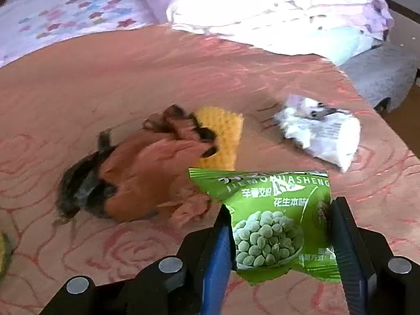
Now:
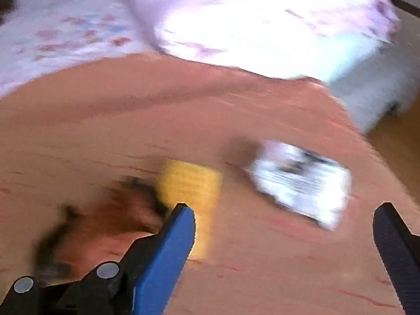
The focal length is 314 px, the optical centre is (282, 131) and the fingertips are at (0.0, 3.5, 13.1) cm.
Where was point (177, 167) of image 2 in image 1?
[207, 110]
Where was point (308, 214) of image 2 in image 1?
[328, 159]
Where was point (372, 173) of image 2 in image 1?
[382, 132]
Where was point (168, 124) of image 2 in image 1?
[188, 83]
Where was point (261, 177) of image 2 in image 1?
[283, 124]
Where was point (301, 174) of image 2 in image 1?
[320, 120]
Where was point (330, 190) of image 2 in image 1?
[349, 135]
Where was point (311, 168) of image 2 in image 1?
[329, 116]
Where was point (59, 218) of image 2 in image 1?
[91, 150]
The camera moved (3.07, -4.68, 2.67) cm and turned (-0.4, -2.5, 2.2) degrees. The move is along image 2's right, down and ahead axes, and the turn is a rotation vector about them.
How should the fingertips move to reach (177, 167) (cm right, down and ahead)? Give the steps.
Match in image 1: (207, 110)
Lens distortion: small
Corrected for the turn = (207, 110) rotated by (0.4, 2.5, -2.2) degrees = (221, 111)
Disparity in y = 111 - 167 = -56 px
Pixels from centre = 111 - 131 = -20 px
Depth = (focal length × move down - pixels from centre × move ahead) / disparity = (314 × (-4.68) - (-20) × 2.67) / (-56) = (-1469.52 - (-53.4)) / (-56) = -1416.12 / (-56) = 25.3 cm
Right of the camera ≈ -8.9 cm
Down from the camera ≈ 3.0 cm
Offset = (right, down, depth) - fingertips = (-8.9, 3.0, 25.3) - (0.0, 3.5, 13.1) = (-8.9, -0.5, 12.2) cm
Would the fingertips close on that exact spot? no
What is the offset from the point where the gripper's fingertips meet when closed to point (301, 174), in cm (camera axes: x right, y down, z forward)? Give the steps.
Match in image 1: (320, 120)
Lens distortion: small
Corrected for the turn = (320, 120) rotated by (0.4, 2.5, -2.2) degrees = (333, 116)
Disparity in y = 116 - 174 = -58 px
Pixels from centre = 116 - 131 = -15 px
Depth = (focal length × move down - pixels from centre × move ahead) / disparity = (314 × (-4.68) - (-15) × 2.67) / (-58) = (-1469.52 - (-40.05)) / (-58) = -1429.47 / (-58) = 24.6 cm
Right of the camera = (x - centre x) × depth / focal length = (301 - 282) × 24.6 / 314 = 1.5 cm
Down from the camera = (y - centre y) × depth / focal length = (174 - 131) × 24.6 / 314 = 3.4 cm
Offset = (right, down, depth) - fingertips = (1.5, 3.4, 24.6) - (0.0, 3.5, 13.1) = (1.5, -0.1, 11.5) cm
Would the fingertips close on that exact spot? no
